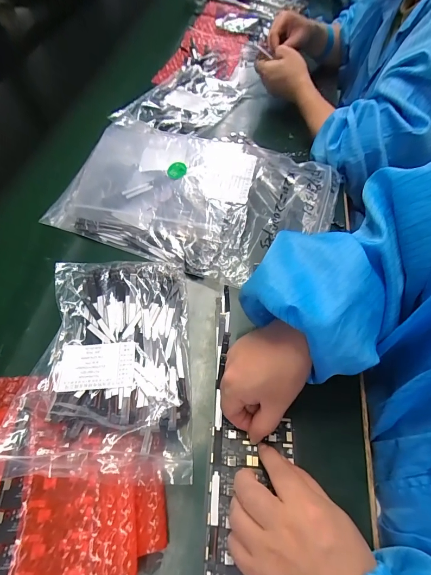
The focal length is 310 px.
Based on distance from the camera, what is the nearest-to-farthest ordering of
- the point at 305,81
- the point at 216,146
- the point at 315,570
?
the point at 315,570, the point at 216,146, the point at 305,81

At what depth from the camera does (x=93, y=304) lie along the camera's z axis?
13.30 inches

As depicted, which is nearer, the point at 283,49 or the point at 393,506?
the point at 393,506

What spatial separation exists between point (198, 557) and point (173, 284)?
25.0 cm

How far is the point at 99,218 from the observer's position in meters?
0.408

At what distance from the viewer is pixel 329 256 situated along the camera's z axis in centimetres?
24.5

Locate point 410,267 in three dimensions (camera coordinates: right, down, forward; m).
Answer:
(0.144, -0.012, 0.239)

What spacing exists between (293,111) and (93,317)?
0.482m

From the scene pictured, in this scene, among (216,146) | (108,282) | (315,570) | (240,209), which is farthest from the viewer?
(216,146)

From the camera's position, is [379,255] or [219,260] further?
[219,260]

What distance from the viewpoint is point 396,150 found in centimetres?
44.0

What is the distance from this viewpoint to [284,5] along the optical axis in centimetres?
95.8

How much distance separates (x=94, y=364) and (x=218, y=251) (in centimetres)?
18.9

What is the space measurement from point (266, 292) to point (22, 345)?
0.866 ft

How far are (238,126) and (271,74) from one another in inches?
3.44

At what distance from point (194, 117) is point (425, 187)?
1.477 ft

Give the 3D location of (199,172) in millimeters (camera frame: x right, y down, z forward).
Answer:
(-21, -139, 399)

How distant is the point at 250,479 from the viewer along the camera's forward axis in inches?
8.68

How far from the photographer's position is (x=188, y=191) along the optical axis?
395 millimetres

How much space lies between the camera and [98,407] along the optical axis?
25.4cm

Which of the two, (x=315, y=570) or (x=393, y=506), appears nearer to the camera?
(x=315, y=570)

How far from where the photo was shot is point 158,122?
54.2cm

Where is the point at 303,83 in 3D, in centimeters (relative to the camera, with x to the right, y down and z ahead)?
(13.9, -32.3, 54.3)
